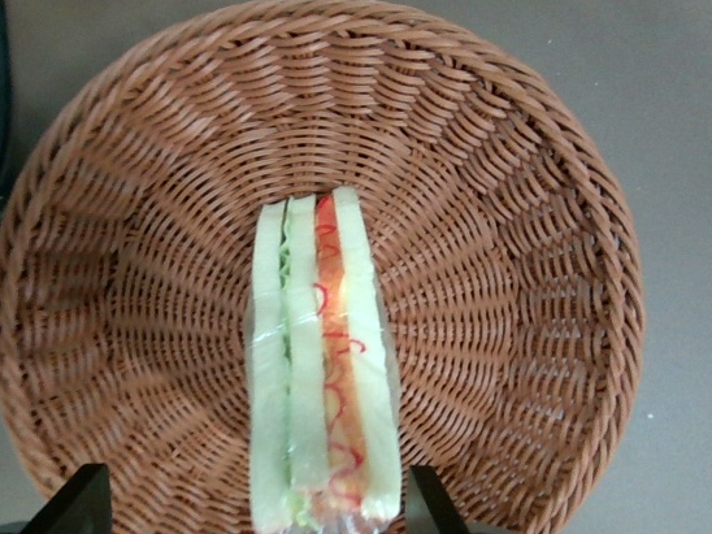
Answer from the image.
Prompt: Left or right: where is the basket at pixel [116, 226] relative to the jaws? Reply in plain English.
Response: For the basket at pixel [116, 226], it's left.

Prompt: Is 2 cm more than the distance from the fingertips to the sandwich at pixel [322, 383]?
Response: No

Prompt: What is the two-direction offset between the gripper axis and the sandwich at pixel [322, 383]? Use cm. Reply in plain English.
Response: It's 2.0 cm right and 2.3 cm up.

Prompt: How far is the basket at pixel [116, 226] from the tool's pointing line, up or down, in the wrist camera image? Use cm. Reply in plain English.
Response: Looks like 7.9 cm up.

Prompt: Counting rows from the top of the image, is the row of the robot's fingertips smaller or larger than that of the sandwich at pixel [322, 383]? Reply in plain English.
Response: The row number is larger for the robot's fingertips.

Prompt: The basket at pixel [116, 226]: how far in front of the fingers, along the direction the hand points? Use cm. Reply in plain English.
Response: Approx. 10.7 cm.

